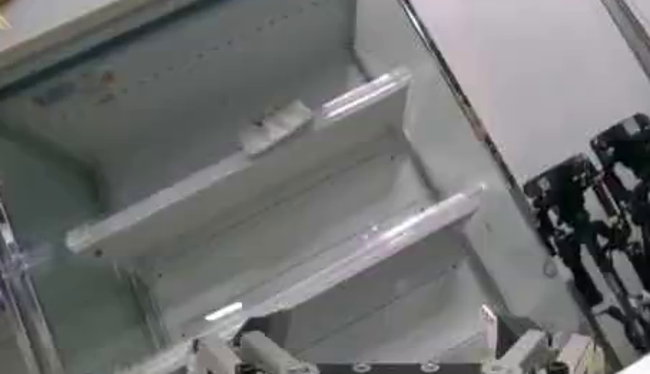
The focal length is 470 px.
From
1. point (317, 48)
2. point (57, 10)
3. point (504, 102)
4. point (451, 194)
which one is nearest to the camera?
point (57, 10)

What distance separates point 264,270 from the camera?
4.700 ft

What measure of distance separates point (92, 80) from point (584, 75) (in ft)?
5.48

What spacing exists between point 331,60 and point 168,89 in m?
0.53

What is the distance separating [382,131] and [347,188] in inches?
8.39

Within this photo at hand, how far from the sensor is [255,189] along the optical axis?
135.0cm

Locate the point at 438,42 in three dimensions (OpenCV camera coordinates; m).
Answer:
(0.434, -0.548, 1.787)

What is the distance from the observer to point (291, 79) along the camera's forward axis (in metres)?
1.59

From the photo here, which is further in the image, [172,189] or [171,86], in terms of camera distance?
[171,86]

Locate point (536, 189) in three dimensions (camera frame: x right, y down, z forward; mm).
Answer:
(596, 8, 1294)

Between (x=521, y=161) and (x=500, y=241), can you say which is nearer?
(x=500, y=241)

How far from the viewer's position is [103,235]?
1.12 m

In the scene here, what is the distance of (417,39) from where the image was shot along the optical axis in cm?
104.4

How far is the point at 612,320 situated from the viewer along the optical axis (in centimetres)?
122.0

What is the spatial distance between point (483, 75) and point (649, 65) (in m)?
0.67

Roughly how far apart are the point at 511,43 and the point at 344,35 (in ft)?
2.35

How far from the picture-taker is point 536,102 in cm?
172.8

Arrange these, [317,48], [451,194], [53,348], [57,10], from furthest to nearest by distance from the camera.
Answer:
[317,48]
[451,194]
[57,10]
[53,348]

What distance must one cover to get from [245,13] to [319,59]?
0.36 meters

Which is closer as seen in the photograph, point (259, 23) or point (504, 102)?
point (259, 23)

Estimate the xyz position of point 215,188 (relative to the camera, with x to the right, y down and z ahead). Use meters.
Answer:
(-0.263, 0.004, 1.167)

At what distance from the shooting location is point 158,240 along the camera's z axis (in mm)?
1343

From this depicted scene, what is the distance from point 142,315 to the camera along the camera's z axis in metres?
1.37
